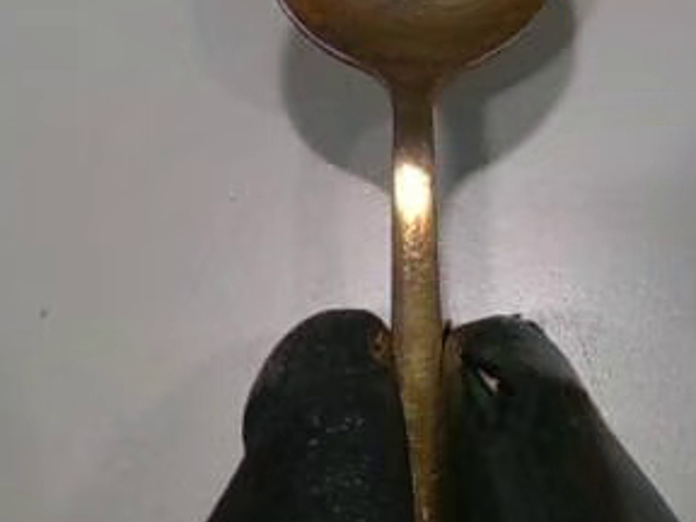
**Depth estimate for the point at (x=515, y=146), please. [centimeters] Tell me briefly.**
In camera coordinates, the point at (x=515, y=146) has a depth of 12.3 cm.

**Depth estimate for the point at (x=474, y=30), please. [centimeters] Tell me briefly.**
In camera coordinates, the point at (x=474, y=30) has a depth of 11.7 cm.

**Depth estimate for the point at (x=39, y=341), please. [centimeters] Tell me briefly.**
In camera coordinates, the point at (x=39, y=341) has a depth of 12.4 cm.

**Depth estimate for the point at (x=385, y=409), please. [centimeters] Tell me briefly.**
In camera coordinates, the point at (x=385, y=409) has a depth of 7.7 cm.

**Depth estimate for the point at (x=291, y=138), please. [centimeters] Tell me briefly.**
In camera coordinates, the point at (x=291, y=138) has a depth of 12.9 cm.

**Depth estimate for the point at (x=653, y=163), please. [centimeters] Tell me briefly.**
In camera coordinates, the point at (x=653, y=163) has a depth of 12.0 cm.

